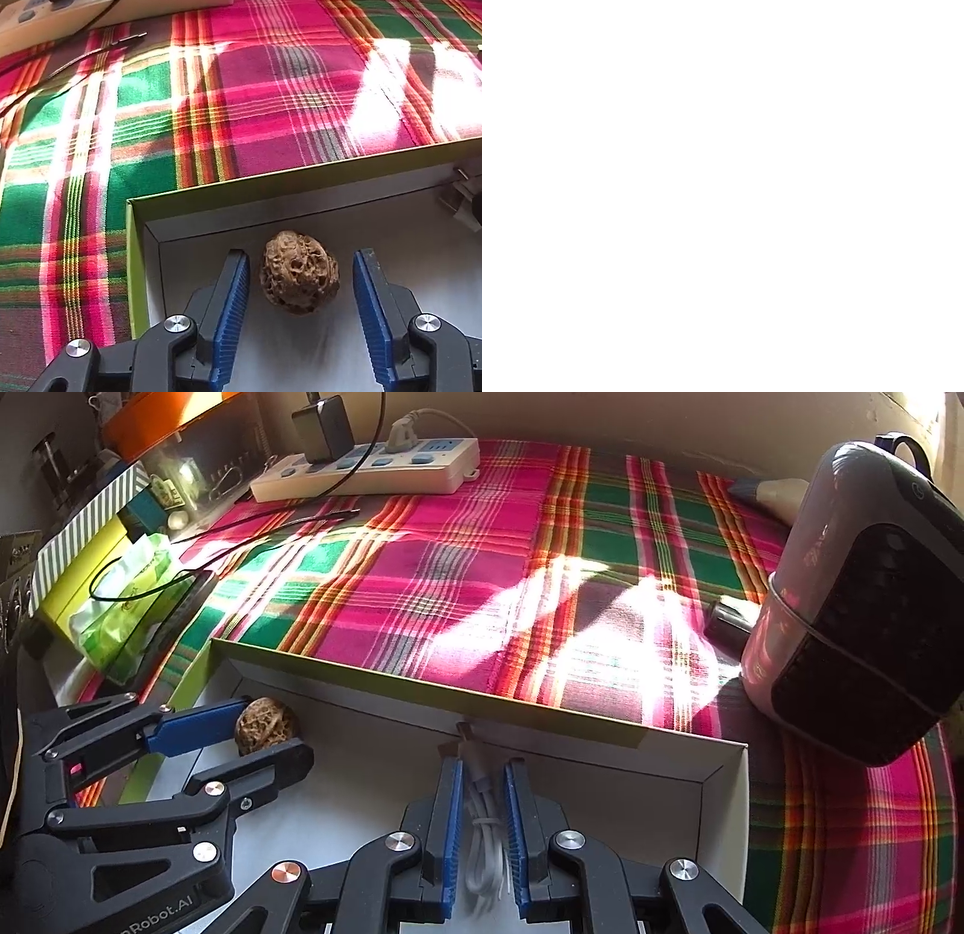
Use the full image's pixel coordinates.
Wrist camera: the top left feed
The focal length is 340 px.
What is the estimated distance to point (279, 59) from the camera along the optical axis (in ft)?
0.656

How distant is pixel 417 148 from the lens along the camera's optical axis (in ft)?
0.388

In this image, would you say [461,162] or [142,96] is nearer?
[461,162]

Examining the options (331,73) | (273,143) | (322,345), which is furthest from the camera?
(331,73)

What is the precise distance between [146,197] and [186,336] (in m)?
0.054

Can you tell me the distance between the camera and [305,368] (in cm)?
11.4

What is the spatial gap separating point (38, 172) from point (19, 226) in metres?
0.034

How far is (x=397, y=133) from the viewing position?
168 millimetres

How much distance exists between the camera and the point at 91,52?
0.754 feet

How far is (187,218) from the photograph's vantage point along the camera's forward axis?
0.130 metres

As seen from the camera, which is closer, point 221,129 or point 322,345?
point 322,345

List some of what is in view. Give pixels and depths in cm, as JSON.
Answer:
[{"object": "shallow white box", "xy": [246, 203], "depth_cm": 12.8}, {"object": "plaid cloth", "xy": [301, 84], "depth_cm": 19.2}, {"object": "wrinkled brown walnut", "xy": [299, 280], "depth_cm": 10.5}]

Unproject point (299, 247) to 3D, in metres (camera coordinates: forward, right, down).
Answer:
(0.111, 0.019, 0.017)

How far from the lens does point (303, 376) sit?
0.368ft

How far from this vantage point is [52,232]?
0.499 feet

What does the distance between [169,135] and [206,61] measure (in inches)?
2.48

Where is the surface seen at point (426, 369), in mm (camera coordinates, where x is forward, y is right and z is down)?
(63, 41, 42)

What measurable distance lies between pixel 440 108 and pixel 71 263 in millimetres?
221
